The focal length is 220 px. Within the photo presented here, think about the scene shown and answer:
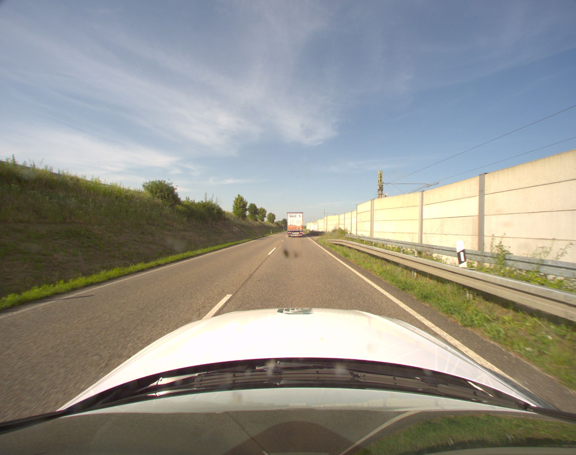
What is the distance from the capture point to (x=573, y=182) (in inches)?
282

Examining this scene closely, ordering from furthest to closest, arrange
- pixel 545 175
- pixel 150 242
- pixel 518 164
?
pixel 150 242 > pixel 518 164 > pixel 545 175

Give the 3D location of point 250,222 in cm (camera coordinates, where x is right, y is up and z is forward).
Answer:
(-1106, 94, 5707)

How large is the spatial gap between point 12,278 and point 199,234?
15.5 metres

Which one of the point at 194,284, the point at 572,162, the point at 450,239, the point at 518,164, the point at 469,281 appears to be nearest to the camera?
the point at 469,281

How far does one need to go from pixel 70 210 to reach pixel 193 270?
929 cm

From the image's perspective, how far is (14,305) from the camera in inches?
167

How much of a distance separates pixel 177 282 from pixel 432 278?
6968 mm

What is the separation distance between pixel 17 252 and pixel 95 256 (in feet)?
7.45

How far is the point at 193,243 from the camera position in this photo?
17924 millimetres

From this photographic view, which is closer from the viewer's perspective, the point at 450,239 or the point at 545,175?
the point at 545,175

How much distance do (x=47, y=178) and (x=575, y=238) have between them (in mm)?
23979

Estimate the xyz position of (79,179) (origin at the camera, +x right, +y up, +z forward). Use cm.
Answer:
(-1571, 341, 1595)

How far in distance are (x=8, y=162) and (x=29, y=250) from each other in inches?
301

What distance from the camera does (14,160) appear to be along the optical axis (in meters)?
11.8

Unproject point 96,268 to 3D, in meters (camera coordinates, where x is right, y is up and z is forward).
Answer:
(-7.87, -1.67, 8.66)

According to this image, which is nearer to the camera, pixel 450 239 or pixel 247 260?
pixel 247 260

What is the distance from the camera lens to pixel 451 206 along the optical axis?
502 inches

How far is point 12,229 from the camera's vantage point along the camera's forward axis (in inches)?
320

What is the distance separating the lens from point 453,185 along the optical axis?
1263cm

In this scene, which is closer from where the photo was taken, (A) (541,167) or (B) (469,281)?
(B) (469,281)

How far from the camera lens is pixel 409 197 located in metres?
16.7

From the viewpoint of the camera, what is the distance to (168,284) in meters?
5.90
